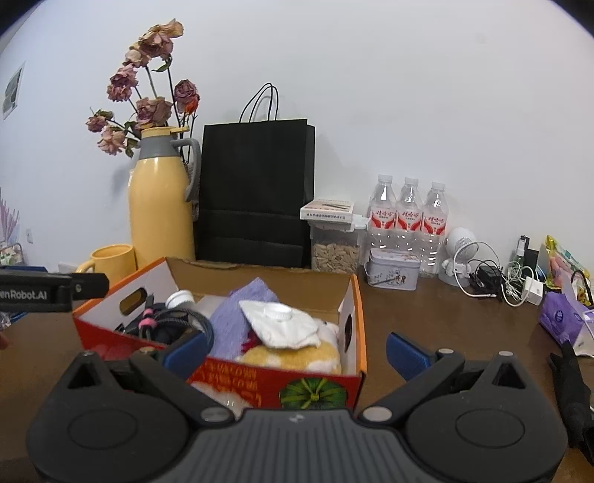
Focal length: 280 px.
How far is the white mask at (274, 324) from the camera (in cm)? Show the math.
Real size ≈ 7.1 cm
Edge pixels: (249, 323), (319, 328)
Apparent size = √((319 − 249)² + (328 − 323)²) = 70 px
Distance = focal length × real size / apparent size = 280 × 7.1 / 70 = 28.4 cm
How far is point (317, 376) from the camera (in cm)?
20.7
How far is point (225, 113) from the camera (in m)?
0.626
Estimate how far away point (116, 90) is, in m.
0.459
